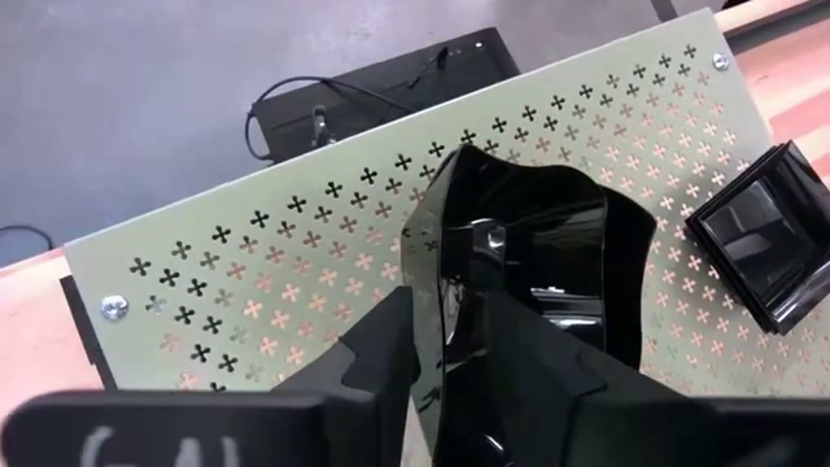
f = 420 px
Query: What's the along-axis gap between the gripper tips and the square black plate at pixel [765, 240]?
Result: Approximately 8.2 centimeters.
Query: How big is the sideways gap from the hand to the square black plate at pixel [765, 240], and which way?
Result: That's 14.8 centimeters to the right.
